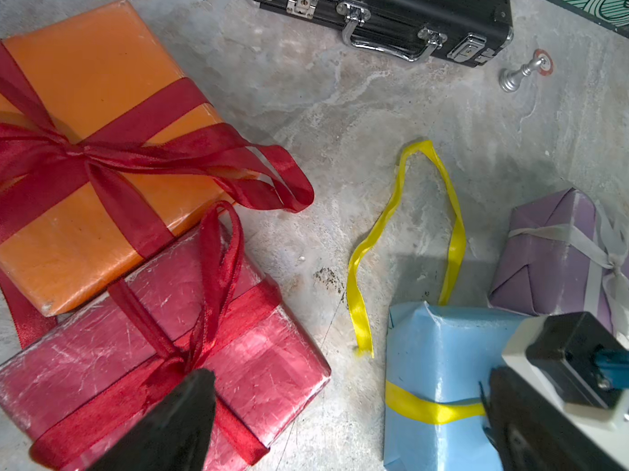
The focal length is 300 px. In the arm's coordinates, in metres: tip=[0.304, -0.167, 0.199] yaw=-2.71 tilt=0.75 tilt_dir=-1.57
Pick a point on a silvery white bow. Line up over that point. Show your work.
Silvery white bow: at (605, 248)
Where the gripper would land: (286, 322)
Error right in the picture: about 0.343 m
Error up in the picture: about 0.053 m
Picture right, in the arm's axes = (cos(yaw), sin(yaw)) = (cos(-2.71), sin(-2.71)) = (-0.908, -0.418)
Picture up, in the arm's axes = (-sin(yaw), cos(yaw)) = (0.418, -0.908)
Move = error right * picture right + error up * picture up = 0.343 * (-0.908, -0.418) + 0.053 * (0.418, -0.908) = (-0.289, -0.191) m
Goal = tip + move = (0.304, -0.167) + (-0.289, -0.191) = (0.015, -0.358) m
Distance to move = sqrt((-0.289)^2 + (-0.191)^2) = 0.346 m
Lined up to begin with (within 0.02 m)? 0.346 >= 0.02, so no
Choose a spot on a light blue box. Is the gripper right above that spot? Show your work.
Light blue box: at (445, 344)
Where the gripper would land: (286, 322)
Error right in the picture: about 0.126 m
Error up in the picture: about -0.023 m
Picture right, in the arm's axes = (cos(yaw), sin(yaw)) = (cos(-2.71), sin(-2.71)) = (-0.908, -0.418)
Picture up, in the arm's axes = (-sin(yaw), cos(yaw)) = (0.418, -0.908)
Move = error right * picture right + error up * picture up = 0.126 * (-0.908, -0.418) + (-0.023) * (0.418, -0.908) = (-0.124, -0.032) m
Goal = tip + move = (0.304, -0.167) + (-0.124, -0.032) = (0.180, -0.199) m
Distance to move = sqrt((-0.124)^2 + (-0.032)^2) = 0.128 m
Lined up (within 0.02 m)? 0.128 >= 0.02, so no
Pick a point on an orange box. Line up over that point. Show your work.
Orange box: at (93, 62)
Where the gripper would land: (286, 322)
Error right in the picture: about -0.122 m
Error up in the picture: about 0.148 m
Picture right, in the arm's axes = (cos(yaw), sin(yaw)) = (cos(-2.71), sin(-2.71)) = (-0.908, -0.418)
Picture up, in the arm's axes = (-sin(yaw), cos(yaw)) = (0.418, -0.908)
Move = error right * picture right + error up * picture up = -0.122 * (-0.908, -0.418) + 0.148 * (0.418, -0.908) = (0.173, -0.083) m
Goal = tip + move = (0.304, -0.167) + (0.173, -0.083) = (0.477, -0.250) m
Distance to move = sqrt(0.173^2 + (-0.083)^2) = 0.192 m
Lined up to begin with (within 0.02 m)? 0.192 >= 0.02, so no
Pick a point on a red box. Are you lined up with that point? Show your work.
Red box: at (271, 368)
Where the gripper would land: (286, 322)
Error right in the picture: about -0.009 m
Error up in the picture: about -0.026 m
Picture right, in the arm's axes = (cos(yaw), sin(yaw)) = (cos(-2.71), sin(-2.71)) = (-0.908, -0.418)
Picture up, in the arm's axes = (-sin(yaw), cos(yaw)) = (0.418, -0.908)
Move = error right * picture right + error up * picture up = -0.009 * (-0.908, -0.418) + (-0.026) * (0.418, -0.908) = (-0.003, 0.027) m
Goal = tip + move = (0.304, -0.167) + (-0.003, 0.027) = (0.301, -0.140) m
Distance to move = sqrt((-0.003)^2 + 0.027^2) = 0.027 m
Lined up (within 0.02 m)? 0.027 >= 0.02, so no
